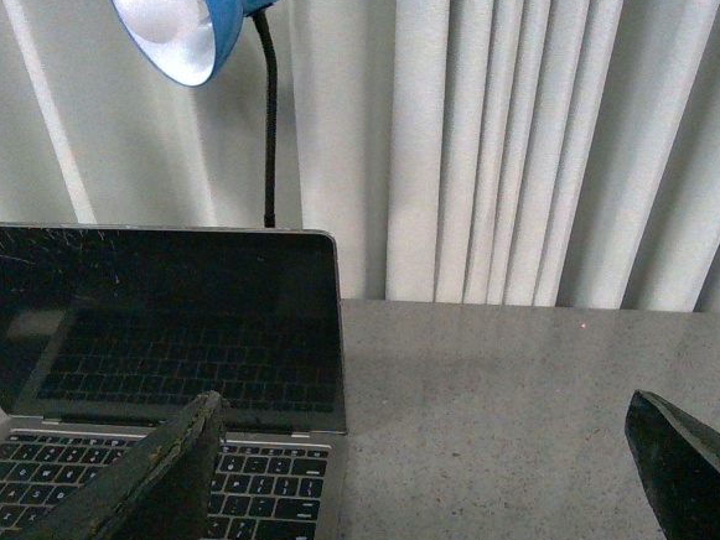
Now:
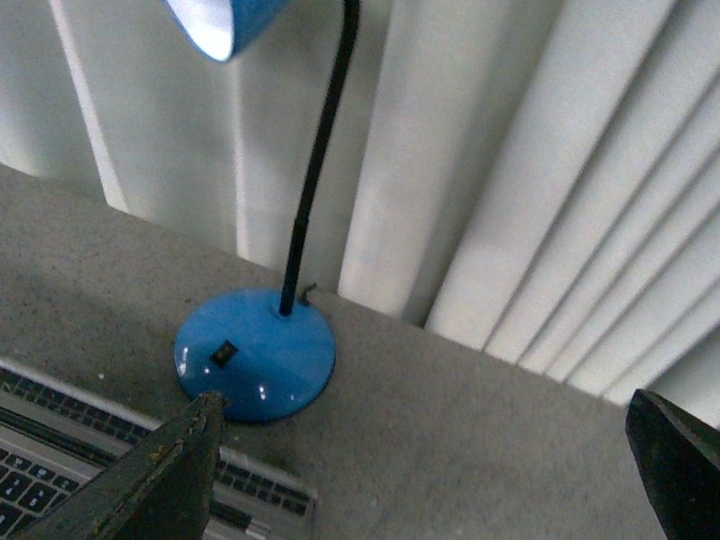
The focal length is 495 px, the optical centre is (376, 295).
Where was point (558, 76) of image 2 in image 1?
[406, 67]
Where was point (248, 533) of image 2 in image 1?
[294, 436]
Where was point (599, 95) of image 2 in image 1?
[432, 68]
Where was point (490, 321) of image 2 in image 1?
[429, 270]
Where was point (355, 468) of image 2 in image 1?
[362, 386]
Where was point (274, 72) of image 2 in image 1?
[224, 127]
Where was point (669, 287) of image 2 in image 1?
[533, 188]
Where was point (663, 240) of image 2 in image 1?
[513, 154]
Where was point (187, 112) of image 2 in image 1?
[159, 188]
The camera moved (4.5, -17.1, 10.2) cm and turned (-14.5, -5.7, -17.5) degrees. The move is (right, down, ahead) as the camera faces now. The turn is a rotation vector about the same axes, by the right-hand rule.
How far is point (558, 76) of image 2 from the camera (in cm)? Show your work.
In image 1: (406, 67)
Lens distortion: small
Corrected for the turn = (406, 67) rotated by (14.5, 5.7, 17.5) degrees = (567, -81)
Parallax in y = -81 - 76 = -157 px
Pixels from centre = -81 - 295 = -376 px
Depth = (focal length * move down - pixels from centre * move ahead) / parallax = (495 * (-17.1) - (-376) * 10.2) / (-157) = (-8464.5 - (-3835.2)) / (-157) = -4629.3 / (-157) = 29.5 cm
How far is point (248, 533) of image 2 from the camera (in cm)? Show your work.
In image 1: (294, 436)
Lens distortion: small
Corrected for the turn = (294, 436) rotated by (14.5, 5.7, 17.5) degrees = (327, 286)
Parallax in y = 286 - 533 = -247 px
Pixels from centre = 286 - 295 = -9 px
Depth = (focal length * move down - pixels from centre * move ahead) / parallax = (495 * (-17.1) - (-9) * 10.2) / (-247) = (-8464.5 - (-91.8)) / (-247) = -8372.7 / (-247) = 33.9 cm
